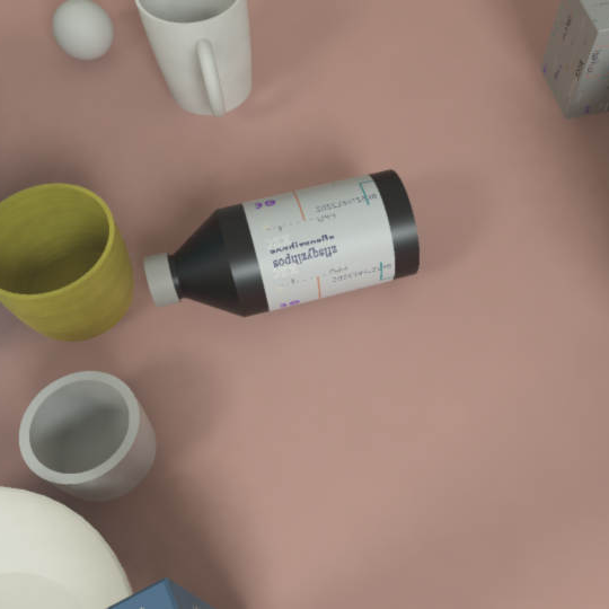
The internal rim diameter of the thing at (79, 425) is 0.049 m.
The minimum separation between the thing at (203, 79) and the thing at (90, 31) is 0.047 m.
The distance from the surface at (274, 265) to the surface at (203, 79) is 0.147 m.
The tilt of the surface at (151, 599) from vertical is 90 deg.
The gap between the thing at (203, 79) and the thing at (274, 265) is 0.085 m.
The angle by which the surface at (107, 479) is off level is 89 deg.
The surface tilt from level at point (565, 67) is 90 deg.
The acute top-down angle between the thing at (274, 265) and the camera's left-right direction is 15 deg.
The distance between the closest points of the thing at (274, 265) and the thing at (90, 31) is 0.197 m.
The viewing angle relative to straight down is 29 deg.
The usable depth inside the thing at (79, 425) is 0.040 m.
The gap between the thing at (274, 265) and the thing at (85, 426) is 0.049 m.
